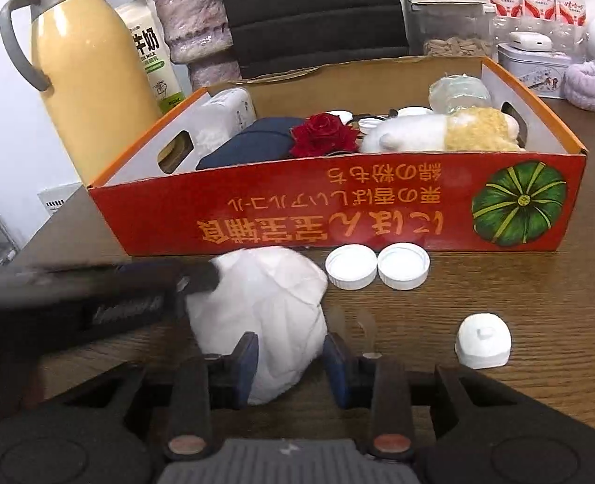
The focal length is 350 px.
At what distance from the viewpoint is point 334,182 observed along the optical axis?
7.18 inches

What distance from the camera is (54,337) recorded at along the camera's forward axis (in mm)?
92

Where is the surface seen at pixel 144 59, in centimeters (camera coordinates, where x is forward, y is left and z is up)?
(46.2, 23.9, 29.1)

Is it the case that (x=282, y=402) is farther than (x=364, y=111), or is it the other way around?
(x=364, y=111)

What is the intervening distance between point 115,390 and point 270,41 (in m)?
0.504

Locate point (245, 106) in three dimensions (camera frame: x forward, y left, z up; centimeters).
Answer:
(35.7, 5.6, 14.7)

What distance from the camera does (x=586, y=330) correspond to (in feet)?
0.445

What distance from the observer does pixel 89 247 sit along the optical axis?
0.994 ft

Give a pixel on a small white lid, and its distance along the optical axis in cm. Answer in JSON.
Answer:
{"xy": [483, 341], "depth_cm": 14.2}

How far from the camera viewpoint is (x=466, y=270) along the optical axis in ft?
0.614

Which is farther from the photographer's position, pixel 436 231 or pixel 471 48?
pixel 471 48

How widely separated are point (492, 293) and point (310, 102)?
0.287 metres

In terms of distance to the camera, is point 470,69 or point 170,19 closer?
point 470,69

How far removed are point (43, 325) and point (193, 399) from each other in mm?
61

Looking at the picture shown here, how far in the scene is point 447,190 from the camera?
17.1cm

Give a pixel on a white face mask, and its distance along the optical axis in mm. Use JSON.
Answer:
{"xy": [265, 304], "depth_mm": 155}

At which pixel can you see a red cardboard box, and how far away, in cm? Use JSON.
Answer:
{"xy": [340, 210], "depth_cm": 19.6}

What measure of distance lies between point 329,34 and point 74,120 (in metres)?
0.348

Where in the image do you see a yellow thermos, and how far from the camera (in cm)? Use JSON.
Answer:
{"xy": [95, 83], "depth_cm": 31.7}

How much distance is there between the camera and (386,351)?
162 millimetres

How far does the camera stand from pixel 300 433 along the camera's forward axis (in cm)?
13.9
